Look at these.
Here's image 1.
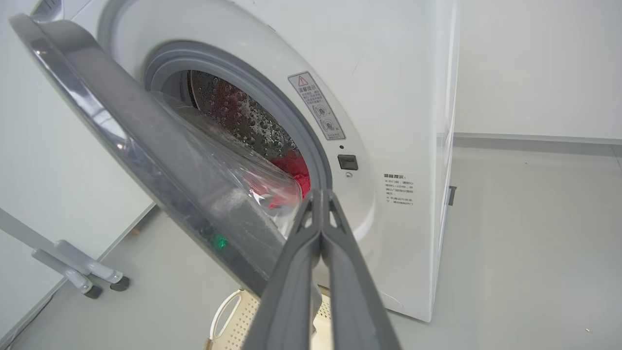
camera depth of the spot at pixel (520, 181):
70.0 cm
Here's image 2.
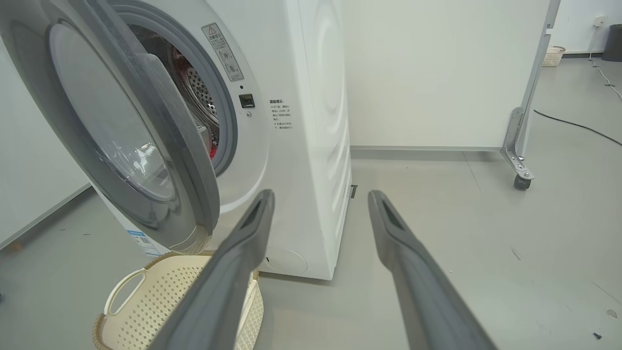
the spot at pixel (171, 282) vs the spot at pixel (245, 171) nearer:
the spot at pixel (245, 171)
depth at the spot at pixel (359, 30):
81.2 cm
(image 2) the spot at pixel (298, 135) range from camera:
38.9 cm
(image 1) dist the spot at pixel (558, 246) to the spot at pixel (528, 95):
39.6 cm
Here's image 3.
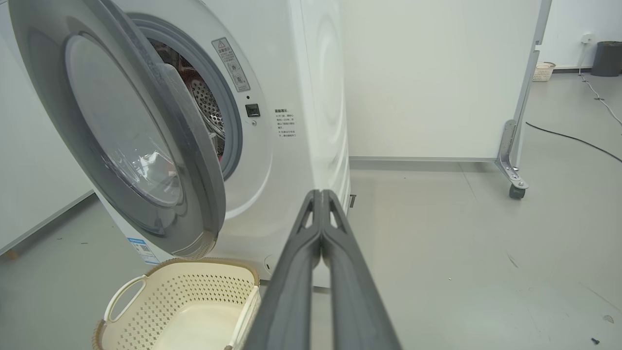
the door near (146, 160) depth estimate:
54.8 cm
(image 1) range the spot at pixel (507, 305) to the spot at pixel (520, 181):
39.9 cm
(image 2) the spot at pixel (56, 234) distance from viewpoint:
96.5 cm
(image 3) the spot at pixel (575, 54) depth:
204.4 cm
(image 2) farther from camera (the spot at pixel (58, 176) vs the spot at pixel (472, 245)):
the spot at pixel (58, 176)
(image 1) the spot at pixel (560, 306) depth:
43.8 cm
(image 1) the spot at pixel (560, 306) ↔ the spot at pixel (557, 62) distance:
55.2 cm
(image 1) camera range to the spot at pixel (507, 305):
47.5 cm
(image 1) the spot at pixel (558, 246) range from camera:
52.6 cm
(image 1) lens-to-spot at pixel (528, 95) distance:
63.9 cm
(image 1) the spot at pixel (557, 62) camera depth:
56.1 cm
